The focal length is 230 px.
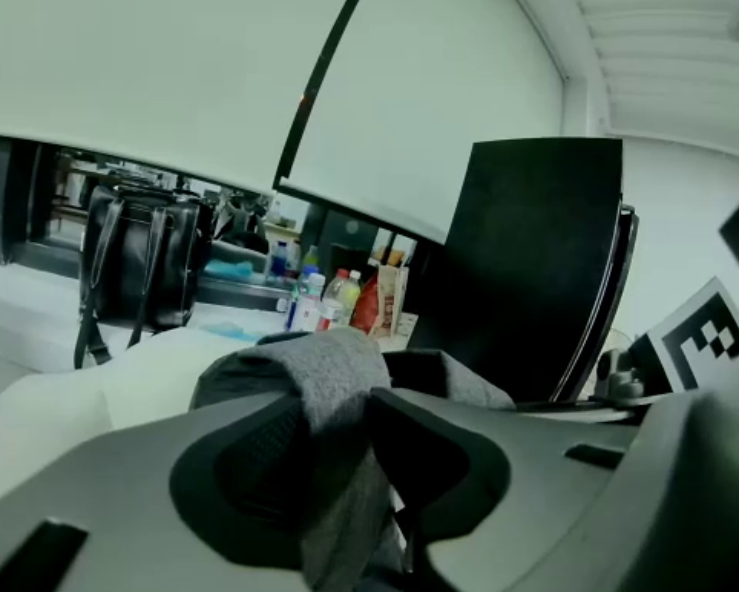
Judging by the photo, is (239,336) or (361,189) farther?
(361,189)

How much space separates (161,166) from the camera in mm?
345

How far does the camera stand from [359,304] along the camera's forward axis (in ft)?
2.69

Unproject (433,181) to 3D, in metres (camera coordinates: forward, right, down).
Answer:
(0.762, 0.236, -0.405)

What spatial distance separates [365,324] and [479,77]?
112.7 centimetres

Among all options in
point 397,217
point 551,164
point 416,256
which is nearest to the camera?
point 551,164

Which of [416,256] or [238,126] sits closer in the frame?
[238,126]

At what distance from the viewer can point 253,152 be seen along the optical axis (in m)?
0.44

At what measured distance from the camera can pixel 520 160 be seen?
40.6 centimetres

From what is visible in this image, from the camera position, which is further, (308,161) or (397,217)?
(397,217)

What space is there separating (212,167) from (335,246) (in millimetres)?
656

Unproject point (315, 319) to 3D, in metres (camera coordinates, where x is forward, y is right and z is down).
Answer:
(0.584, -0.139, 0.063)

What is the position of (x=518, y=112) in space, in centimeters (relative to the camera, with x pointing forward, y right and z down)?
(90.0, 82.1, -93.3)

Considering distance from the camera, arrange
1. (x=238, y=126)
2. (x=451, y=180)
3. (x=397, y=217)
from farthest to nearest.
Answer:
(x=451, y=180) → (x=397, y=217) → (x=238, y=126)

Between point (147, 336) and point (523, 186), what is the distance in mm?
843

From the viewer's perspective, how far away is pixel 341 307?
2.168ft

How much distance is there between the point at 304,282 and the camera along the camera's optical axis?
0.58 m

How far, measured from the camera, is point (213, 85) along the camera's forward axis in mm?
325

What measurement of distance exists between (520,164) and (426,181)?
381mm

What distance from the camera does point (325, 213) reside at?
3.873 ft

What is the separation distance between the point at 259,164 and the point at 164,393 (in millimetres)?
510

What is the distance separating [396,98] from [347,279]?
1.943ft

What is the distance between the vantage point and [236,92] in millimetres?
361
